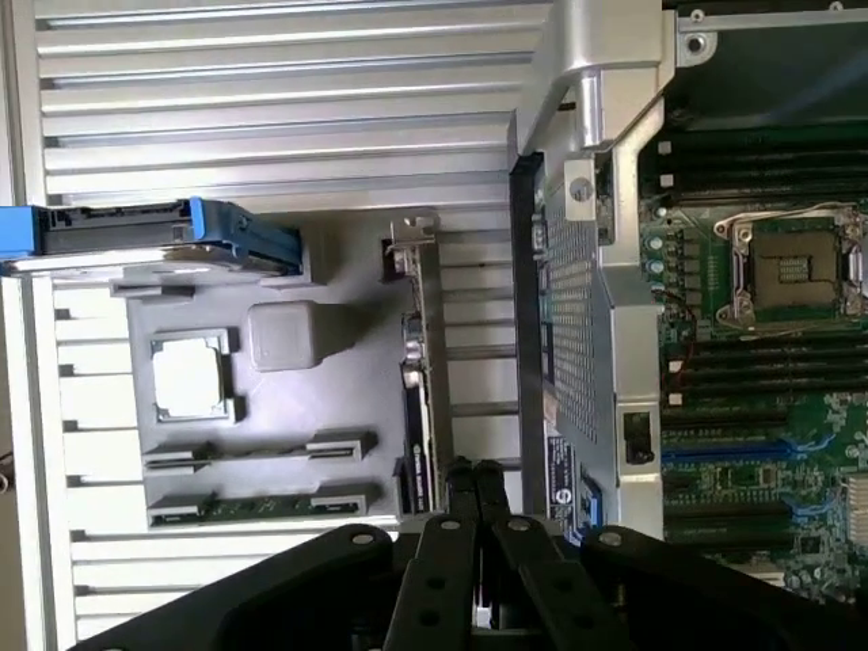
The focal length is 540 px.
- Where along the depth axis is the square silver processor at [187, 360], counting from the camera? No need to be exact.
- Around 0.35 metres.
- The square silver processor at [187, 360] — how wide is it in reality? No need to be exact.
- Best guess: 0.05 metres.
